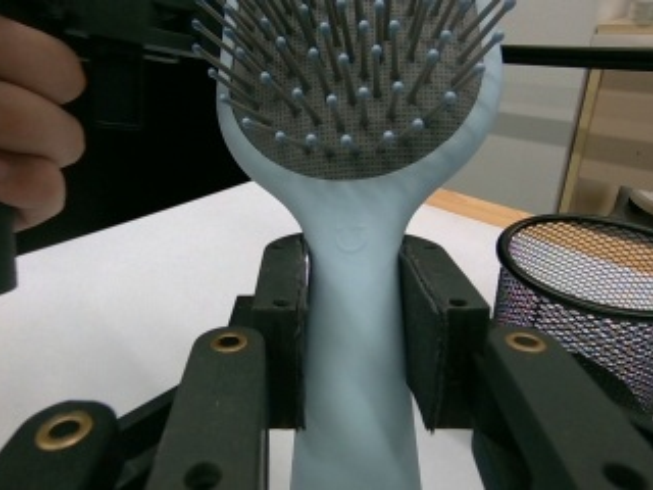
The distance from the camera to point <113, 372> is 11 in.
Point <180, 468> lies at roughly 2 in from the camera.
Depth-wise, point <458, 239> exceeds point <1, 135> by 12 in.
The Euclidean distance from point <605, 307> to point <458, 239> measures 10 in.
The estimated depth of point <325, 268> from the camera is 4 in.
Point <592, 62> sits 38 in from the camera.
